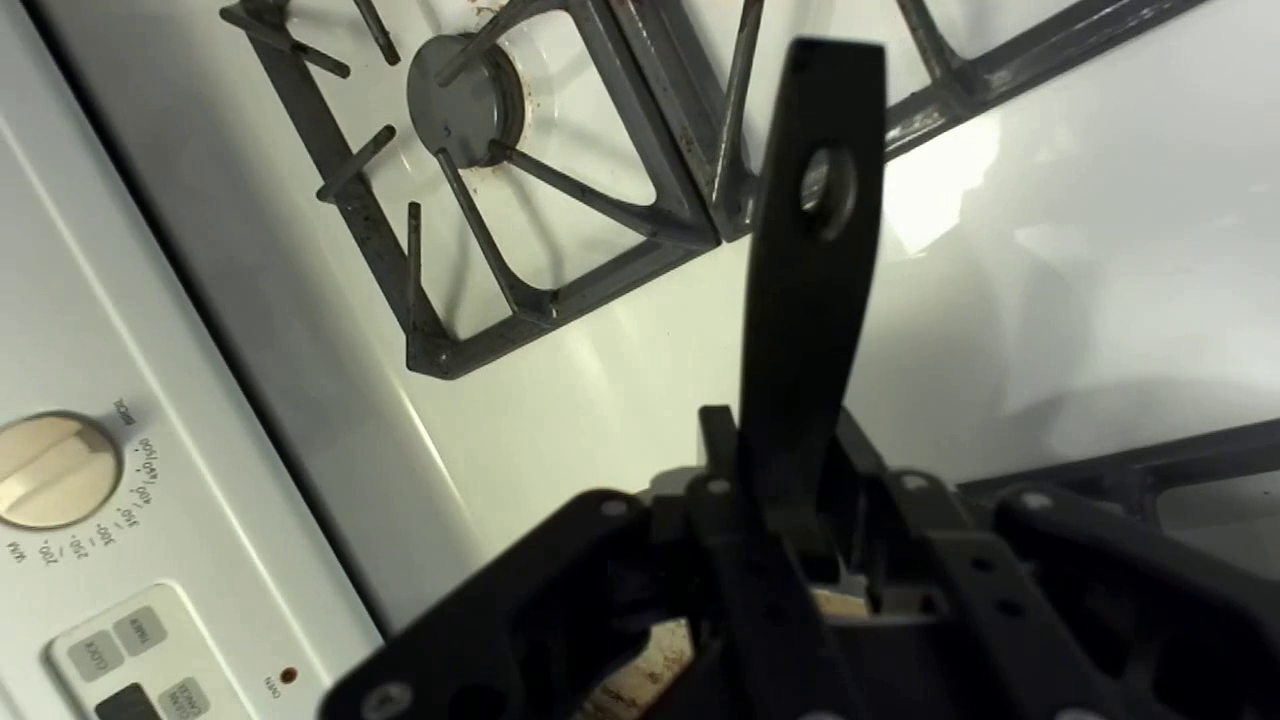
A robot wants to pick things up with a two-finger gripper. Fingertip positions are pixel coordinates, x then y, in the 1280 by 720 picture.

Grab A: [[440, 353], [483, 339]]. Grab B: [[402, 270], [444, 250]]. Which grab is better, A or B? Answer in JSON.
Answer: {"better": "B", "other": "misses"}

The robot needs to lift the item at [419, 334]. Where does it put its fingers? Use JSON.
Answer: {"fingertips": [[389, 269], [455, 326]]}

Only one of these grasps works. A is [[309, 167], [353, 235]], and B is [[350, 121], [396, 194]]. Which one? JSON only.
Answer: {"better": "B", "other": "slips"}

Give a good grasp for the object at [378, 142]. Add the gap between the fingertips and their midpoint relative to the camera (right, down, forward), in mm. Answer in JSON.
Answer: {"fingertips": [[353, 142], [377, 188]], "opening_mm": 31, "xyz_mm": [-174, -125, 455]}

